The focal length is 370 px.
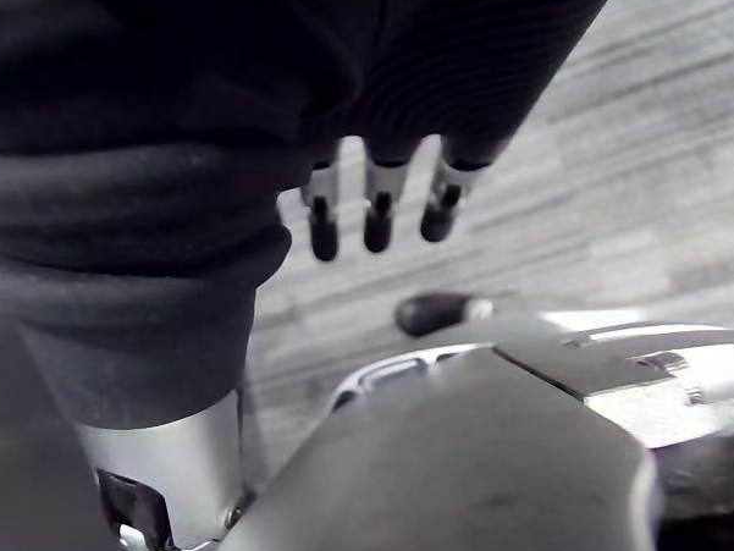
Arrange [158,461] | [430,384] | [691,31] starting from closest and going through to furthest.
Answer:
1. [158,461]
2. [430,384]
3. [691,31]

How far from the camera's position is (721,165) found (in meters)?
0.498

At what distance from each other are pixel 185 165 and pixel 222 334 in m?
0.029

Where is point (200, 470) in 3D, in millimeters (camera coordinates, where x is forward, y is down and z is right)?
(67, 37, -31)

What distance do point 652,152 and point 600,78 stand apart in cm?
12.7

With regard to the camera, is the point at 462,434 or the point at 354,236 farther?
the point at 354,236

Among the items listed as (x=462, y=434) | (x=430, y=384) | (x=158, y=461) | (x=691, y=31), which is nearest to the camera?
(x=158, y=461)

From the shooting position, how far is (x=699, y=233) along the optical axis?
19.67 inches

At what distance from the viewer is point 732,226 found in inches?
19.33

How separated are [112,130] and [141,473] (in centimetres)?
5.6

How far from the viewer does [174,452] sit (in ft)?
0.208

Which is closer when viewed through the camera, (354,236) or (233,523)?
(233,523)

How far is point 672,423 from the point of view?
96 millimetres

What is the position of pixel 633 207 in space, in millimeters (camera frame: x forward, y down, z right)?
(519, -94, 367)

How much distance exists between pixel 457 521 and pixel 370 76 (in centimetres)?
8.6

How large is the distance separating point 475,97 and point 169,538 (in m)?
0.112

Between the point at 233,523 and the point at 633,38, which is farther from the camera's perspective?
the point at 633,38

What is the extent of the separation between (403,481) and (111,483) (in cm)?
5.5

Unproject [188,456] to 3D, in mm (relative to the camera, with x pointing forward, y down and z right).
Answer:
(65, 33, -33)

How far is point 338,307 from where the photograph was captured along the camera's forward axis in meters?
0.608

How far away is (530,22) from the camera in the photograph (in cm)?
6.7

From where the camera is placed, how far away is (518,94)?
88mm

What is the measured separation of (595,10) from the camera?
2.81 inches
